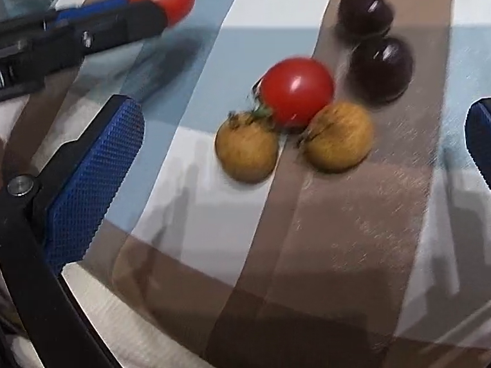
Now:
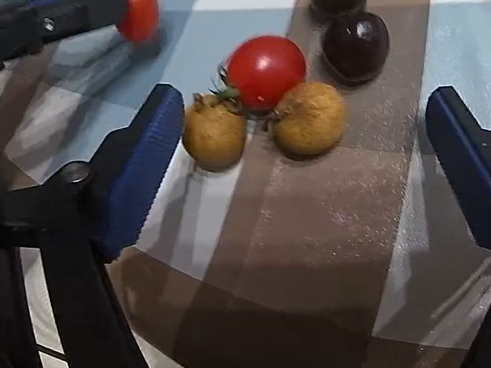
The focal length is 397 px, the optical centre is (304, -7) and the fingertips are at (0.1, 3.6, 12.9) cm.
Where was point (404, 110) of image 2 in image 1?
[427, 128]
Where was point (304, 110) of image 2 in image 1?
[335, 130]
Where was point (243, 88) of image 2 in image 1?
[277, 107]
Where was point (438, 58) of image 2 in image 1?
[459, 78]
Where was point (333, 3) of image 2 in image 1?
[360, 25]
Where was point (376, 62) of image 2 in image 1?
[401, 83]
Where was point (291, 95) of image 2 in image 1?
[322, 114]
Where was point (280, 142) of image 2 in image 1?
[311, 158]
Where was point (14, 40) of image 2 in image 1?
[53, 57]
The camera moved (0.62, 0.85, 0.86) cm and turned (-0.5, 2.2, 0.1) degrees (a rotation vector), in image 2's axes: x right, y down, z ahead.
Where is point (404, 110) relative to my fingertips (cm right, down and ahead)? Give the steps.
Same point in image 1: (427, 128)
Lens distortion: too large to triangulate
Depth ≈ 14.1 cm
Right of the camera ≈ 3.8 cm
Down from the camera ≈ 4.4 cm
From the fingertips = (right, down, depth) - fingertips = (3.8, 4.4, 14.1) - (0.1, 3.6, 12.9) = (3.7, 0.8, 1.2) cm
Between the fingers? maybe
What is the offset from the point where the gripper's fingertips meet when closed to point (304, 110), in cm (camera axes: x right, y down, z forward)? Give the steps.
Same point in image 1: (335, 130)
Lens distortion: too large to triangulate
Depth ≈ 13.3 cm
Right of the camera ≈ 0.0 cm
Down from the camera ≈ 4.1 cm
From the fingertips = (right, down, depth) - fingertips = (0.0, 4.1, 13.3) - (0.1, 3.6, 12.9) = (-0.1, 0.5, 0.4) cm
Between the fingers? yes
